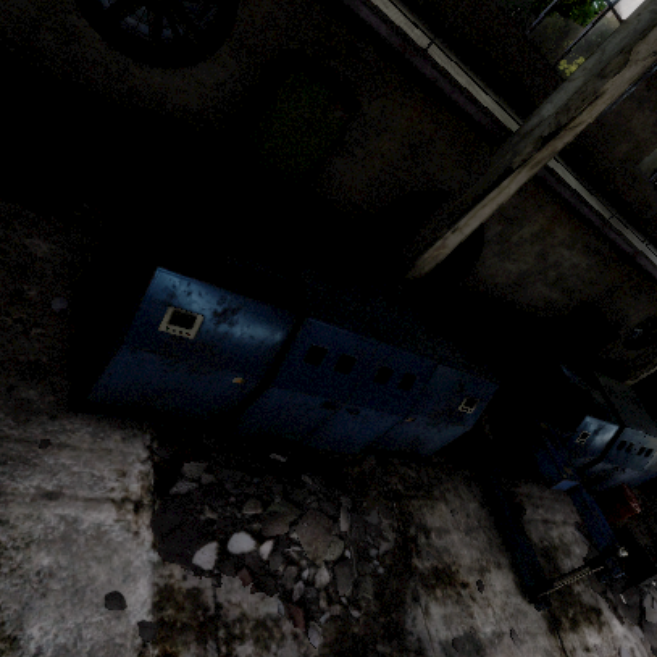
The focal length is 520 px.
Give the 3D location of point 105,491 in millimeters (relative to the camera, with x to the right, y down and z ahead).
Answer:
(-2022, 1518, 4955)

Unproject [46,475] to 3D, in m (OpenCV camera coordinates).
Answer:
(-2.43, 1.30, 4.75)

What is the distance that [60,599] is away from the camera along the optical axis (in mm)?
4225

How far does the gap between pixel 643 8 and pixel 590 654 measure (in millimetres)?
9320

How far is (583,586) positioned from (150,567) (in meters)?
7.77

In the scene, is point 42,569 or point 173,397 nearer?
point 42,569

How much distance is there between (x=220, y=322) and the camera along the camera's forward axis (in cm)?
508

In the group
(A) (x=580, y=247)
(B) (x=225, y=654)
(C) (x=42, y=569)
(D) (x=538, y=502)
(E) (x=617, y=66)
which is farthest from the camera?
(A) (x=580, y=247)

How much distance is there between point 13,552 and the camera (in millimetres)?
4254

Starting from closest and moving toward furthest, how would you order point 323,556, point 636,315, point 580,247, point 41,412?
point 41,412 → point 323,556 → point 580,247 → point 636,315

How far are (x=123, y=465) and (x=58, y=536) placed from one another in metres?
0.85

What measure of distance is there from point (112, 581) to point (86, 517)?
1.98ft

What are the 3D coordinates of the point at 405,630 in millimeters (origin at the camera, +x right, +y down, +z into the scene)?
(938, 3581, 5933)

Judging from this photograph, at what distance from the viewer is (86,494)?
15.9ft

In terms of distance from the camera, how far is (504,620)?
23.0 feet

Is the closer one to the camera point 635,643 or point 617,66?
point 617,66

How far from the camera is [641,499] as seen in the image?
12.9 metres

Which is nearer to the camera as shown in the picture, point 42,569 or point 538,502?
point 42,569

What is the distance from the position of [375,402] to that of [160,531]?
2.74 meters

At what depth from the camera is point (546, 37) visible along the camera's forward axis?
1751 cm

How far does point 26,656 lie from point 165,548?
1.27 m

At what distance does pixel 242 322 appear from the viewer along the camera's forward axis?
5182mm

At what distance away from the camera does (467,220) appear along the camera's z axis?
792 cm
